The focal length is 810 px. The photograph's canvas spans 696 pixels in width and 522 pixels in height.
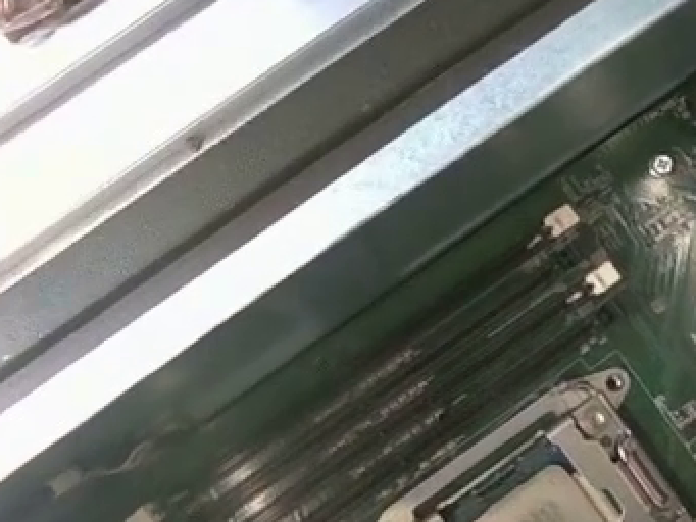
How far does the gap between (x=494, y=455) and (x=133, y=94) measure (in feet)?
0.561

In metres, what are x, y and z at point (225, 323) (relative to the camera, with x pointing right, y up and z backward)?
(-0.015, -0.008, -0.103)

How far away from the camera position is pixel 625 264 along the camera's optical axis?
243 mm

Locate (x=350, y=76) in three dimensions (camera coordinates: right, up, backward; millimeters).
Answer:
(1, 22, -103)

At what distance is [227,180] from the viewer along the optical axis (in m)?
0.103

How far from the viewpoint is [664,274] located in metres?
0.242

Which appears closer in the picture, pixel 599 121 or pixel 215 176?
pixel 215 176

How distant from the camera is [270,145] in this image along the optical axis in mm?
103

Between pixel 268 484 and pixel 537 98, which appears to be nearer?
pixel 537 98

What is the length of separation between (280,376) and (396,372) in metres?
0.035

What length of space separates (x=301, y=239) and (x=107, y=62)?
21.5 cm

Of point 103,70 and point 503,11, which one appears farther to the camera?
point 103,70

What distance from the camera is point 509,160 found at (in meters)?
0.195

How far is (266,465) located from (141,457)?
35 mm

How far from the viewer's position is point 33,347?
0.338 ft

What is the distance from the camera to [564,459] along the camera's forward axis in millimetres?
231

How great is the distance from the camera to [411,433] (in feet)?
0.791
